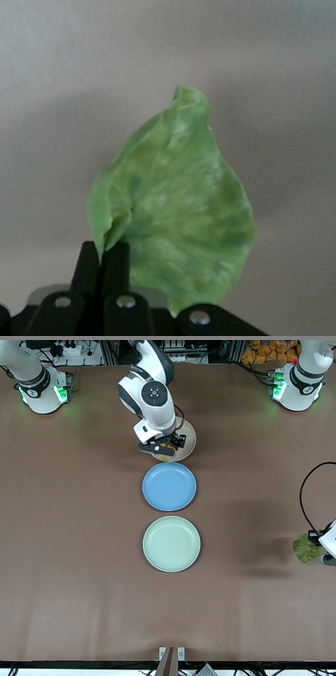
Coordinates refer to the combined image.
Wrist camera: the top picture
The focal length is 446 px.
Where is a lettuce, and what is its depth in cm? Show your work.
Position in the image: (178, 217)
Opposite edges: (121, 149), (244, 263)
Apparent size = sqrt((244 - 121)^2 + (263 - 149)^2) = 168 px
Real size: about 6.4 cm
Depth = focal length * real size / apparent size = 446 * 6.4 / 168 = 17.0 cm
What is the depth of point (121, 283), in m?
0.13
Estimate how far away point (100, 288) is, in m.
0.13
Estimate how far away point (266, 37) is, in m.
0.26
